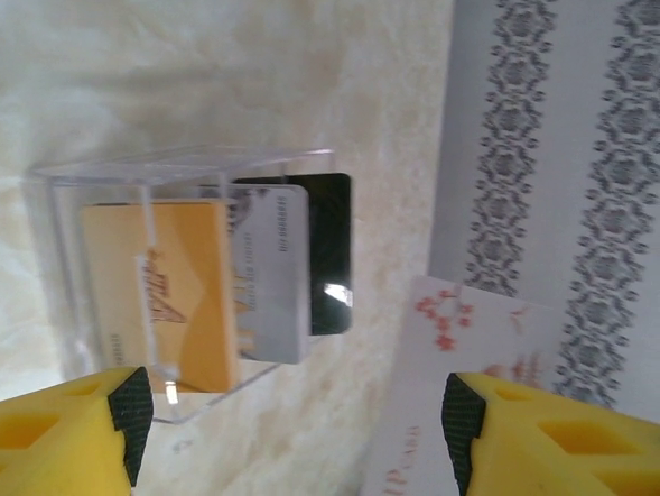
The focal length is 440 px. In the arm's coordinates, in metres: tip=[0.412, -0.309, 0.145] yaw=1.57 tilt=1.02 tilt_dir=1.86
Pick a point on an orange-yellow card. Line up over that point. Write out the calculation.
Orange-yellow card: at (160, 294)
Where the gripper would land: (7, 283)
Offset right in the picture ≈ 0.042 m
Offset up in the picture ≈ -0.010 m
Picture right, in the arm's axes = (cos(yaw), sin(yaw)) = (cos(1.57), sin(1.57)) = (0.001, 1.000)
Picture up, in the arm's axes = (-sin(yaw), cos(yaw)) = (-1.000, 0.001)
Move = offset right · picture right + offset up · picture up = 0.042 · (0.001, 1.000) + (-0.010) · (-1.000, 0.001) = (0.010, 0.042) m
New position = tip + move = (0.412, -0.309) + (0.010, 0.042) = (0.422, -0.267) m
Length of the move = √(0.010² + 0.042²) = 0.043 m
Lined up to begin with (within 0.02 m)? 0.043 ≥ 0.02, so no
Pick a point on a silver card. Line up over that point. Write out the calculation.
Silver card: at (272, 260)
Where the gripper would land: (7, 283)
Offset right in the picture ≈ 0.082 m
Offset up in the picture ≈ -0.001 m
Picture right, in the arm's axes = (cos(yaw), sin(yaw)) = (cos(1.57), sin(1.57)) = (0.001, 1.000)
Picture up, in the arm's axes = (-sin(yaw), cos(yaw)) = (-1.000, 0.001)
Move = offset right · picture right + offset up · picture up = 0.082 · (0.001, 1.000) + (-0.001) · (-1.000, 0.001) = (0.001, 0.082) m
New position = tip + move = (0.412, -0.309) + (0.001, 0.082) = (0.413, -0.227) m
Length of the move = √(0.001² + 0.082²) = 0.082 m
Lined up to begin with (within 0.02 m)? 0.082 ≥ 0.02, so no
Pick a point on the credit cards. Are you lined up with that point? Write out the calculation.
Credit cards: at (268, 328)
Where the gripper would land: (7, 283)
Offset right in the picture ≈ 0.084 m
Offset up in the picture ≈ -0.034 m
Picture right, in the arm's axes = (cos(yaw), sin(yaw)) = (cos(1.57), sin(1.57)) = (0.001, 1.000)
Picture up, in the arm's axes = (-sin(yaw), cos(yaw)) = (-1.000, 0.001)
Move = offset right · picture right + offset up · picture up = 0.084 · (0.001, 1.000) + (-0.034) · (-1.000, 0.001) = (0.034, 0.084) m
New position = tip + move = (0.412, -0.309) + (0.034, 0.084) = (0.446, -0.225) m
Length of the move = √(0.034² + 0.084²) = 0.091 m
Lined up (within 0.02 m)? 0.091 ≥ 0.02, so no
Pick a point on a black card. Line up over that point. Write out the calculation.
Black card: at (330, 249)
Where the gripper would land: (7, 283)
Offset right in the picture ≈ 0.117 m
Offset up in the picture ≈ -0.001 m
Picture right, in the arm's axes = (cos(yaw), sin(yaw)) = (cos(1.57), sin(1.57)) = (0.001, 1.000)
Picture up, in the arm's axes = (-sin(yaw), cos(yaw)) = (-1.000, 0.001)
Move = offset right · picture right + offset up · picture up = 0.117 · (0.001, 1.000) + (-0.001) · (-1.000, 0.001) = (0.001, 0.117) m
New position = tip + move = (0.412, -0.309) + (0.001, 0.117) = (0.413, -0.192) m
Length of the move = √(0.001² + 0.117²) = 0.117 m
Lined up to begin with (within 0.02 m)? 0.117 ≥ 0.02, so no
